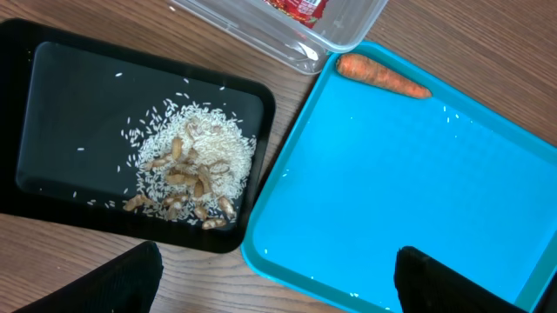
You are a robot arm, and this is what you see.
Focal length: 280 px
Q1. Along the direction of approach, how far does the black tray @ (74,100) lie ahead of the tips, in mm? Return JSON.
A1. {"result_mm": 228}

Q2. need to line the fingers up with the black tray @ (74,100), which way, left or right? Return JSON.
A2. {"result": "left"}

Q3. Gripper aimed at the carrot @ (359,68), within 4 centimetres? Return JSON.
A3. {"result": false}

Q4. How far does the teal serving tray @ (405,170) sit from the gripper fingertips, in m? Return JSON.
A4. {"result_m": 0.305}

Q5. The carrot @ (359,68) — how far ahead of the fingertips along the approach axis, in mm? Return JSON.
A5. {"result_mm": 246}

